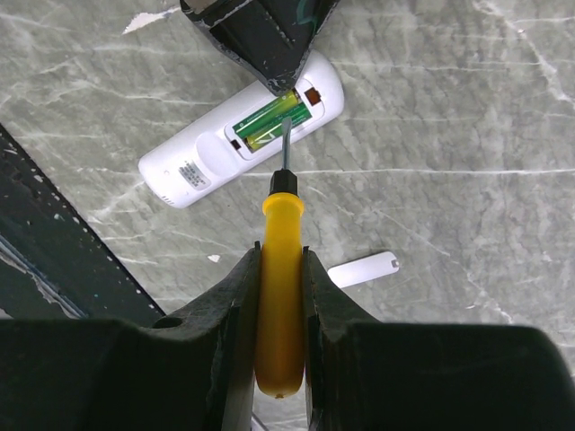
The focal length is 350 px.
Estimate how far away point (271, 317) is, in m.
0.110
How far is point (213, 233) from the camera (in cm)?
28.5
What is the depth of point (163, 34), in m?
0.204
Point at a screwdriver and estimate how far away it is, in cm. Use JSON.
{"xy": [278, 364], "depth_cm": 4.7}
